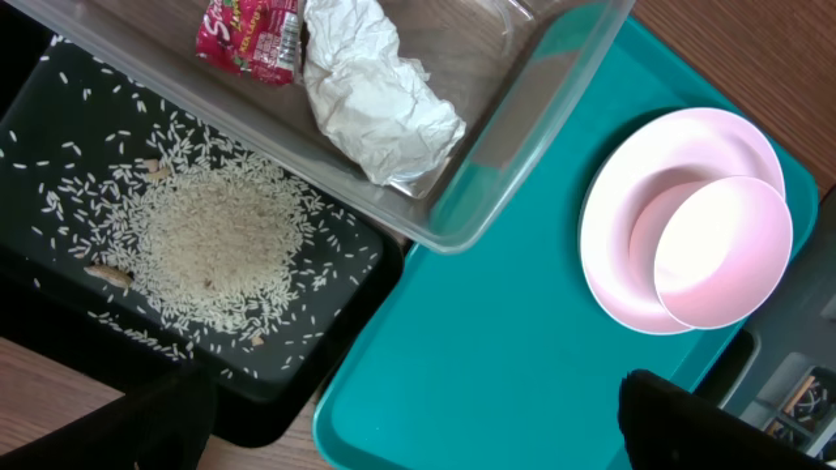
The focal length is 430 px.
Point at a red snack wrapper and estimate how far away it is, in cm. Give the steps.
Pixel: (248, 34)
Edges: (197, 42), (298, 42)
Span in pixels = 298 - 197 = 101 px
Real span: about 5.8 cm
Distance = focal length * real span / span in pixels = 430 * 5.8 / 101 = 24.7 cm
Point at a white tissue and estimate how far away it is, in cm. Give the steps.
Pixel: (384, 119)
Edges: (318, 122), (405, 59)
Span in pixels = sqrt((405 - 318)^2 + (122 - 59)^2) = 107 px
Real span: about 6.5 cm
Distance = focal length * real span / span in pixels = 430 * 6.5 / 107 = 26.1 cm
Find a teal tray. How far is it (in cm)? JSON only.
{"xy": [474, 387], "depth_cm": 36.3}
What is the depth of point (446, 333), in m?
0.346
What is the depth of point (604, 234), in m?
0.335
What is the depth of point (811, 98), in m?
0.357
